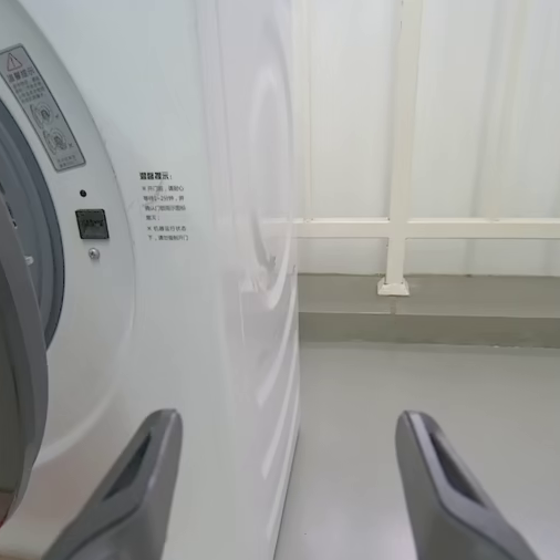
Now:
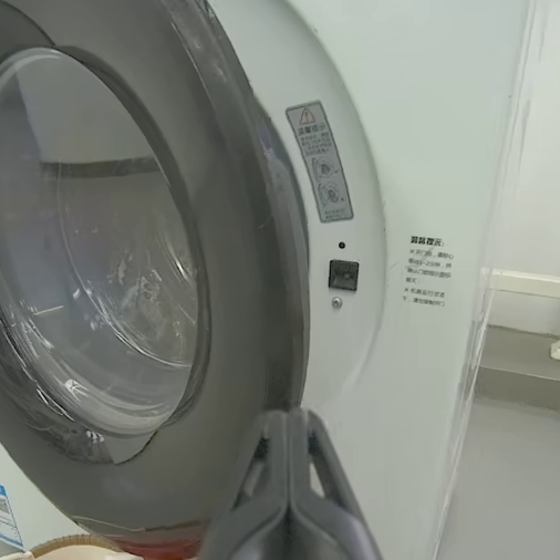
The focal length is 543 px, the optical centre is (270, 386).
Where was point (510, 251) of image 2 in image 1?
[328, 199]
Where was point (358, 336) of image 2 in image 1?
[122, 287]
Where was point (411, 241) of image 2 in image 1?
[140, 178]
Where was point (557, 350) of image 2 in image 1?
[382, 286]
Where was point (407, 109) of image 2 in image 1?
[102, 41]
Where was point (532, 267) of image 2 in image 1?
[350, 211]
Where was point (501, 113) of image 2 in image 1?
[190, 36]
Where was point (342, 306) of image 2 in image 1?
[100, 256]
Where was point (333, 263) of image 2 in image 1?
[79, 214]
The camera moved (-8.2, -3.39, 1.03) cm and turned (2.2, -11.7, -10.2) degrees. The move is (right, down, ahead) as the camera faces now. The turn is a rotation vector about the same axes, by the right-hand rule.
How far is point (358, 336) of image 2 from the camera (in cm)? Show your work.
Same point in image 1: (122, 287)
Lens distortion: small
Corrected for the turn = (122, 287) rotated by (-2.2, 11.7, 10.2) degrees = (253, 297)
Parallax in x = 253 − 358 = -105 px
Pixels from centre = 253 − 270 = -17 px
Depth = (focal length × move right − pixels from centre × move ahead) / parallax = (543 × (-8.2) − (-17) × 1.03) / (-105) = (-4452.6 − (-17.51)) / (-105) = -4435.09 / (-105) = 42.2 cm
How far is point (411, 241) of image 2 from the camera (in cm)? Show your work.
Same point in image 1: (140, 178)
Lens distortion: small
Corrected for the turn = (140, 178) rotated by (-2.2, 11.7, 10.2) degrees = (289, 196)
Parallax in x = 289 − 411 = -122 px
Pixels from centre = 289 − 270 = 19 px
Depth = (focal length × move right − pixels from centre × move ahead) / parallax = (543 × (-8.2) − 19 × 1.03) / (-122) = (-4452.6 − 19.57) / (-122) = -4472.17 / (-122) = 36.7 cm
